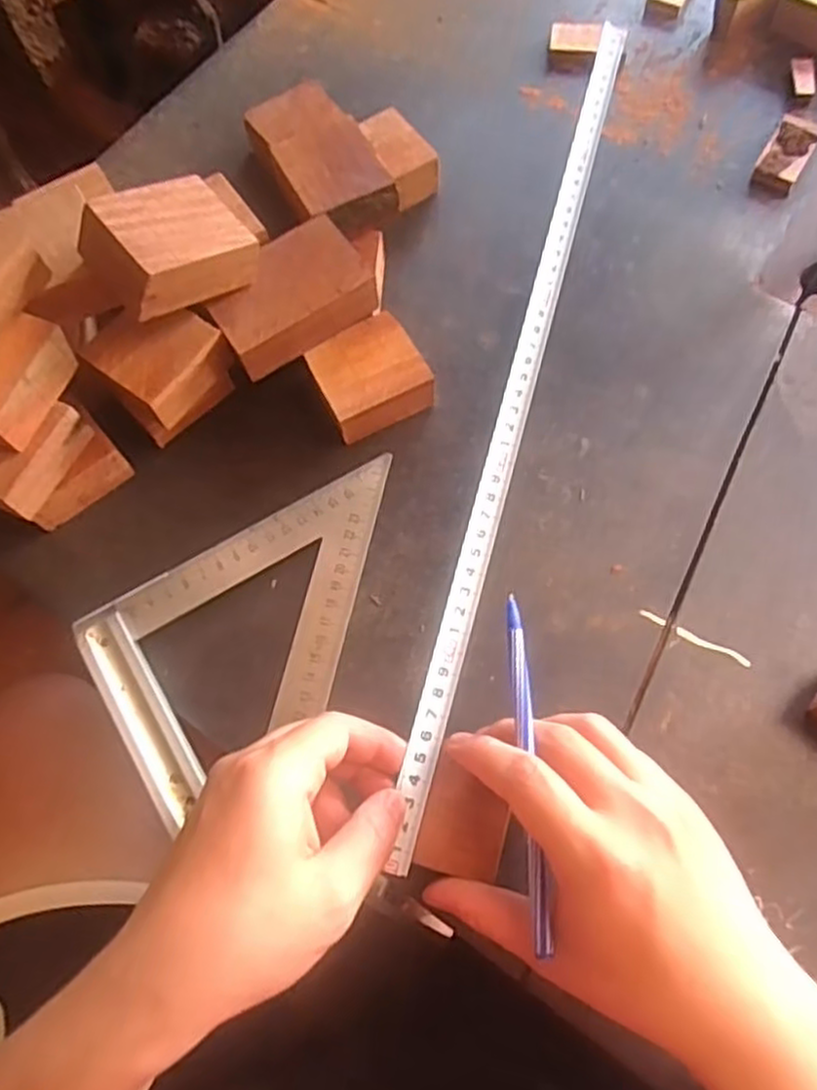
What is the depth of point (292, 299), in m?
0.395
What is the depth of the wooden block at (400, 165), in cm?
47.8
